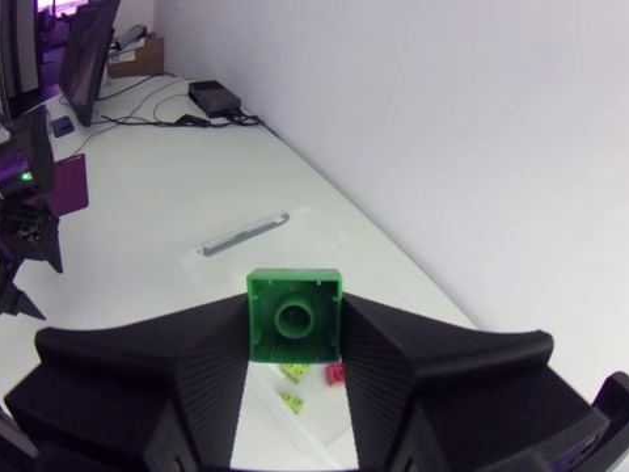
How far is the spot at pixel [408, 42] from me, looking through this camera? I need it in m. 0.452
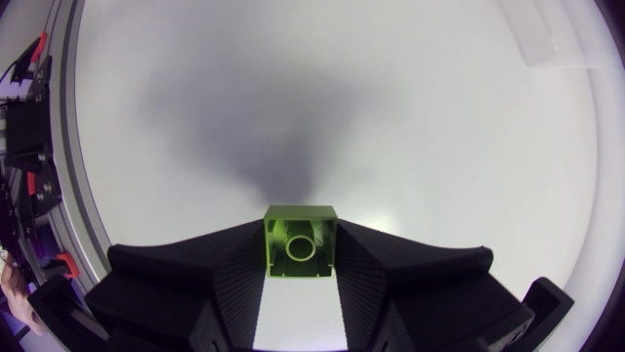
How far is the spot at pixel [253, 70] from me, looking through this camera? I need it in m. 0.131
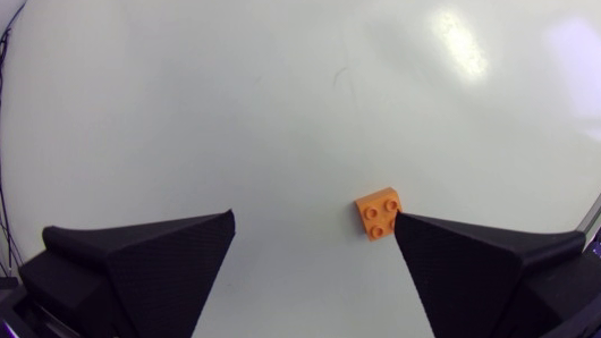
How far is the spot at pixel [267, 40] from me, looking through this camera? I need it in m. 0.192
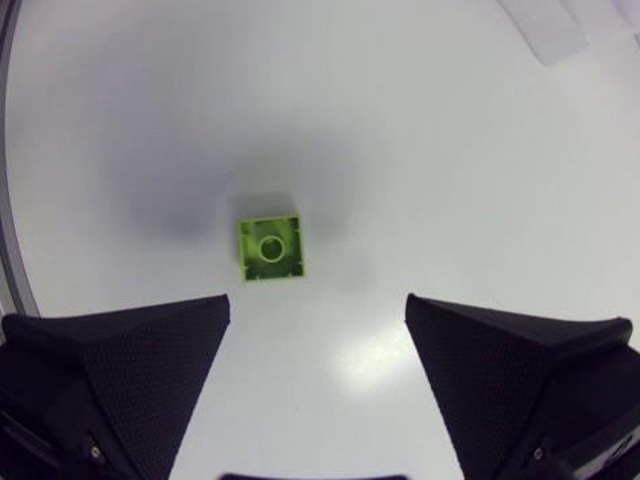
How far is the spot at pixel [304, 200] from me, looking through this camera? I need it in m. 0.169
